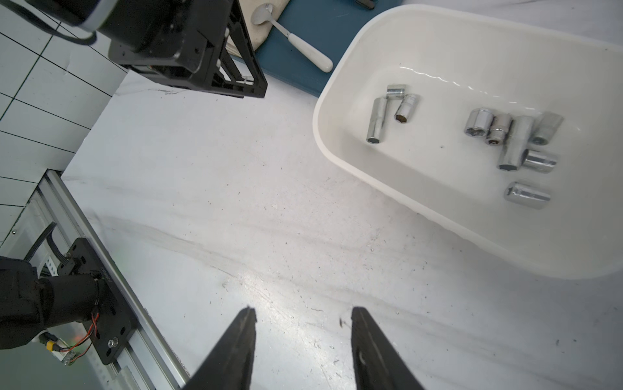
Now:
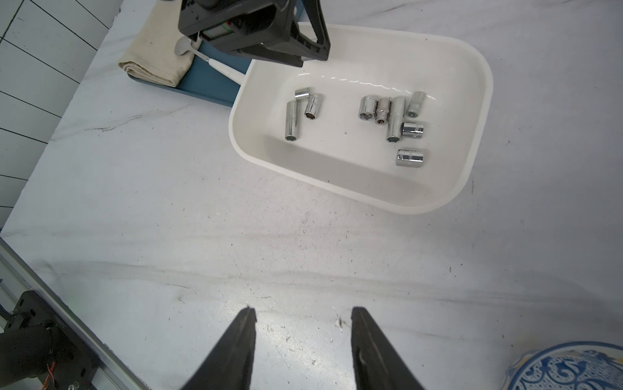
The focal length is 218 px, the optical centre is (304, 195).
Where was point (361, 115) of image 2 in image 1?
[468, 130]
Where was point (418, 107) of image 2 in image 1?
[551, 133]
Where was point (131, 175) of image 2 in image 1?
[189, 144]
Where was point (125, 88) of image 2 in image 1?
hidden
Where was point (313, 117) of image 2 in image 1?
[405, 121]
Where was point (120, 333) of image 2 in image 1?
[161, 303]
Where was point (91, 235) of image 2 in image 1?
[144, 197]
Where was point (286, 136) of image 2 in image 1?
[368, 138]
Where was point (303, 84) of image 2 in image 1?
[398, 79]
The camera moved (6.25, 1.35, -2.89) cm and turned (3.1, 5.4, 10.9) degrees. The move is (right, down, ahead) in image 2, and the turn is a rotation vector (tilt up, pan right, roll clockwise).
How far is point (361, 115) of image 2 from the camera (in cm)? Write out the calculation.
Match in image 1: (468, 130)
Lens distortion: small
Corrected for the turn = (468, 130) rotated by (-3.1, -5.4, -10.9) degrees = (423, 120)
Parallax in x = 423 - 361 = 62 px
Pixels from centre = 423 - 304 = 119 px
Depth = (focal length · move right - pixels from centre · move ahead) / parallax = (218 · 6.25 - 119 · (-2.89)) / 62 = (1362.5 - (-343.91)) / 62 = 1706.41 / 62 = 27.5 cm
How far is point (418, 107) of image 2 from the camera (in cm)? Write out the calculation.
Match in image 1: (551, 133)
Lens distortion: small
Corrected for the turn = (551, 133) rotated by (-3.1, -5.4, -10.9) degrees = (492, 112)
Parallax in x = 492 - 418 = 74 px
Pixels from centre = 492 - 304 = 188 px
Depth = (focal length · move right - pixels from centre · move ahead) / parallax = (218 · 6.25 - 188 · (-2.89)) / 74 = (1362.5 - (-543.32)) / 74 = 1905.82 / 74 = 25.8 cm
